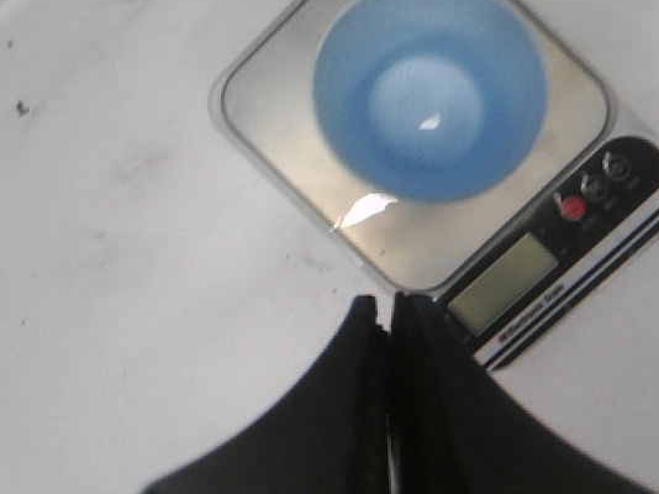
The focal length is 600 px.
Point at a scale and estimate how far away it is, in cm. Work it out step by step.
Location: (506, 253)
Opposite edges: (348, 247), (557, 38)
Size in the image = sqrt((557 - 348)^2 + (247 - 38)^2) = 296 px
Physical size: about 13.4 cm
Depth = focal length * physical size / size in the image = 600 * 13.4 / 296 = 27.2 cm
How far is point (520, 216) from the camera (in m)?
0.28
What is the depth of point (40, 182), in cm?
32.5
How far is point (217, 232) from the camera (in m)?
0.32
